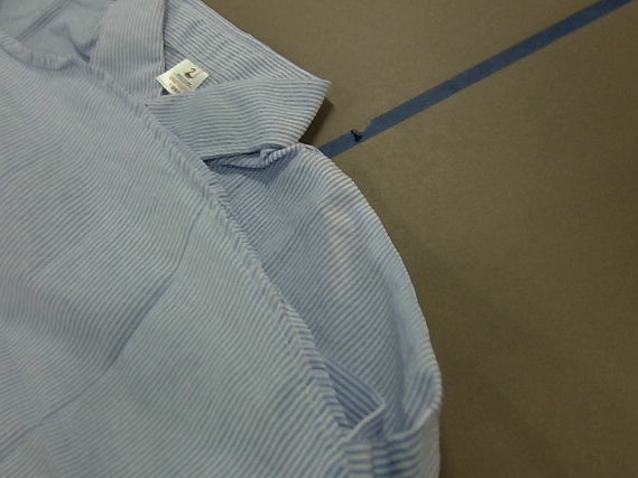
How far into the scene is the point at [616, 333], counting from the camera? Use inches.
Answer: Around 8.0 inches
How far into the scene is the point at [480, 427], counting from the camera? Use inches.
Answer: Around 7.9 inches
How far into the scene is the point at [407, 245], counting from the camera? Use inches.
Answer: Around 9.4 inches
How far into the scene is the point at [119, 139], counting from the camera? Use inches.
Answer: Around 11.1 inches
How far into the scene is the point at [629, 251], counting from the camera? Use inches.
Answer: Around 8.5 inches
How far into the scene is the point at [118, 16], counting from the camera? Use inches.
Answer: Around 13.7 inches
